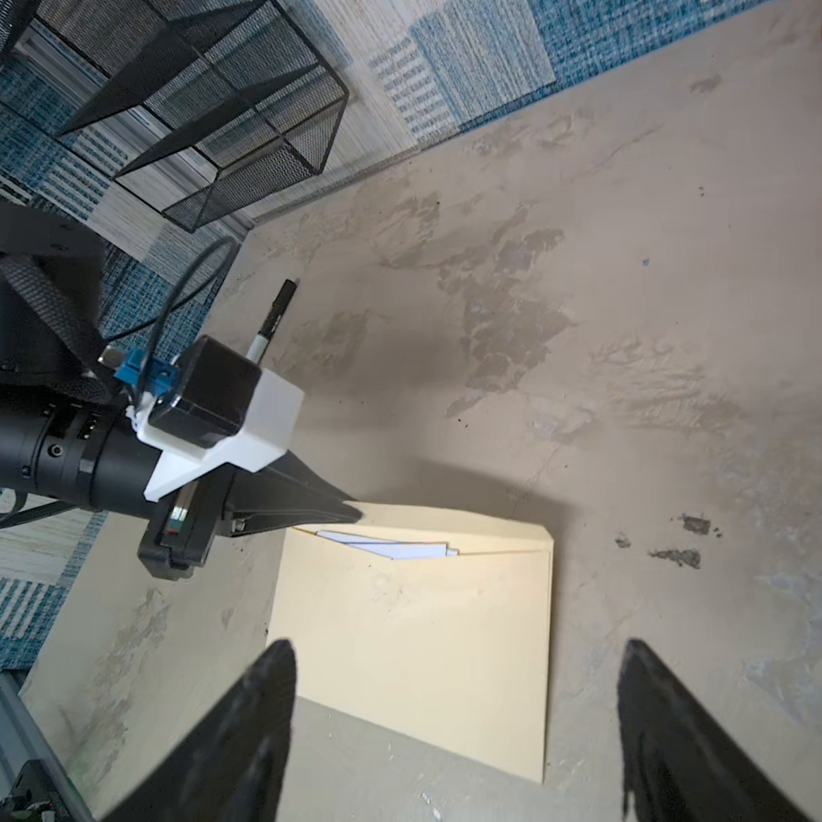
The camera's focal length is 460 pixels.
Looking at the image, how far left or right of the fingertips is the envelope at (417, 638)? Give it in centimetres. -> Left by 2.8 cm
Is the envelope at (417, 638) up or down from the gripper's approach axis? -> Down
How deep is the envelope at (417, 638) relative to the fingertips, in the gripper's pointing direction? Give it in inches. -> Approx. 5.8 in
